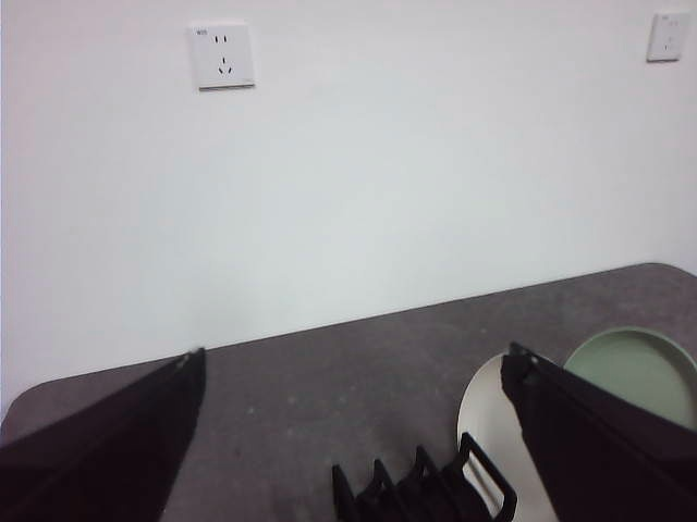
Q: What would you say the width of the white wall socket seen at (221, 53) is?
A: It measures about 8.2 cm.
